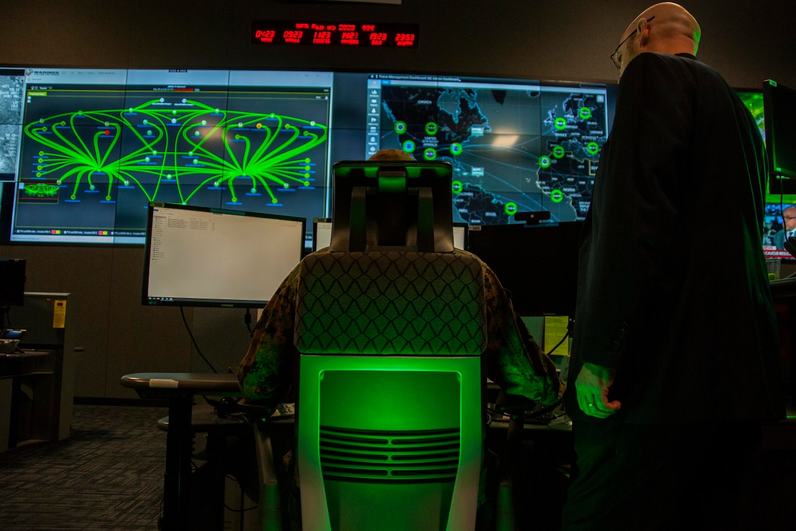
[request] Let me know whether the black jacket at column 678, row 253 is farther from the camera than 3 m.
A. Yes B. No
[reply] B.
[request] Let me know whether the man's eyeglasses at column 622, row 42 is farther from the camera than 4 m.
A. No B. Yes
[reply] A.
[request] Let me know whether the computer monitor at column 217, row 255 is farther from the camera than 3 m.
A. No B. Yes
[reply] A.
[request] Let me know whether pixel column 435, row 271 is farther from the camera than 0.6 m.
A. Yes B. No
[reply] A.
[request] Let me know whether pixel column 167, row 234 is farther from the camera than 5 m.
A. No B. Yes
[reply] A.
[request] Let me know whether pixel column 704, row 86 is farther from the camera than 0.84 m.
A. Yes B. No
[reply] A.
